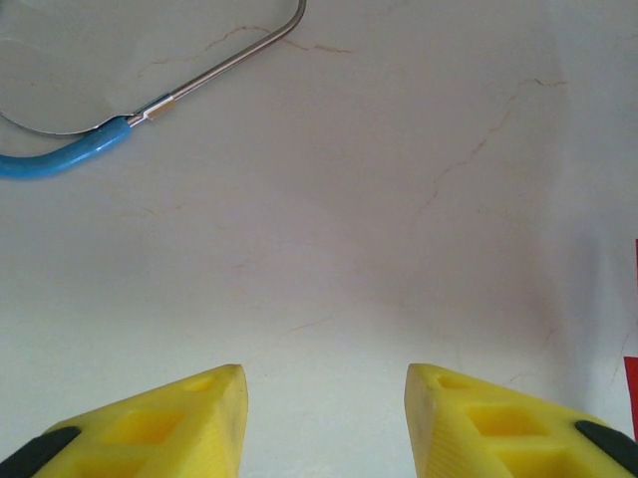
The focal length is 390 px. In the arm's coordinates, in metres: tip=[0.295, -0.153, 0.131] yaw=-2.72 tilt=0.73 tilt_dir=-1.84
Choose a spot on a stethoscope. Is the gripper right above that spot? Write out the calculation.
Stethoscope: pixel (101, 138)
Where the gripper would land: (209, 328)
Error right in the picture ≈ -0.051 m
Error up in the picture ≈ 0.086 m
Picture right, in the arm's axes = (cos(yaw), sin(yaw)) = (cos(-2.72), sin(-2.72)) = (-0.912, -0.409)
Picture up, in the arm's axes = (-sin(yaw), cos(yaw)) = (0.409, -0.912)
Move = error right · picture right + error up · picture up = -0.051 · (-0.912, -0.409) + 0.086 · (0.409, -0.912) = (0.082, -0.058) m
Target = tip + move = (0.295, -0.153) + (0.082, -0.058) = (0.377, -0.211) m
Length of the move = √(0.082² + (-0.058)²) = 0.100 m
Lined up (within 0.02 m)? 0.100 ≥ 0.02, so no
